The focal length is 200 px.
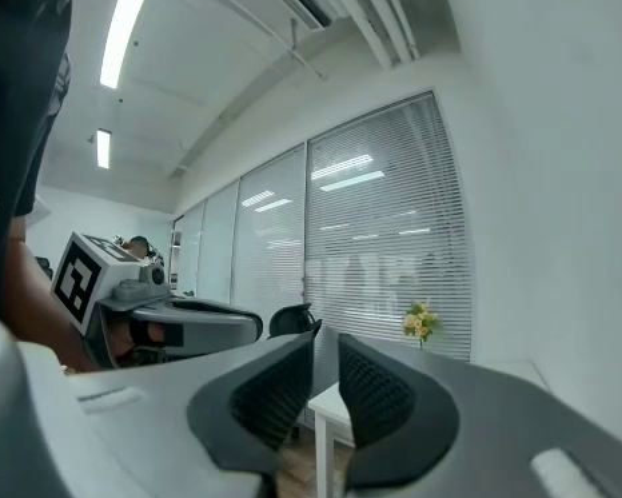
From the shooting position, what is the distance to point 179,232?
4.402 m

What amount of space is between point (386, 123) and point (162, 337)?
61.57 inches

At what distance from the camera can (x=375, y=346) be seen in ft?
0.294

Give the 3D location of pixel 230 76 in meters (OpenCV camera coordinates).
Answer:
(-1.051, -2.117, 1.953)

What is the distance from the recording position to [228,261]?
7.850ft

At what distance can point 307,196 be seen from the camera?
1623mm

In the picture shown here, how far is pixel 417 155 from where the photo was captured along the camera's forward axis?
1.059m

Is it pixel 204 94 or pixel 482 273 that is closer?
pixel 482 273

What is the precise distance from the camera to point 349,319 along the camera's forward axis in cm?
127.6

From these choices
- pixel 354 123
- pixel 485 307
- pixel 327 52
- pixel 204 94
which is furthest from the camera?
pixel 204 94

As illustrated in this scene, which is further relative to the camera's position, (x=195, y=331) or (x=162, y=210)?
(x=162, y=210)

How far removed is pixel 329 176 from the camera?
4.928 ft

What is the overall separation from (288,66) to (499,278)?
283.3cm

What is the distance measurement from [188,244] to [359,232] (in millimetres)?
3485

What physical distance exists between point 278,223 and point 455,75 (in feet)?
5.898

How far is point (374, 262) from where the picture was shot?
1.200m

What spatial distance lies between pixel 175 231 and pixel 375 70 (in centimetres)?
534.2

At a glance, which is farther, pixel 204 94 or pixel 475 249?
pixel 204 94

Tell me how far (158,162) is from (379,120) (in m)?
4.865

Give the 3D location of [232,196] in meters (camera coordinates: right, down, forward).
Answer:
(-1.028, -0.669, 2.525)

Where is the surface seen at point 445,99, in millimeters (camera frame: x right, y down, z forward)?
(827, -924, 912)

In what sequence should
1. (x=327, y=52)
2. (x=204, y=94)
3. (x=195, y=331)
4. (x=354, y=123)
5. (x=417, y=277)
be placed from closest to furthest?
(x=195, y=331) → (x=417, y=277) → (x=354, y=123) → (x=327, y=52) → (x=204, y=94)

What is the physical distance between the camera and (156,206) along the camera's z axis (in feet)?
14.641
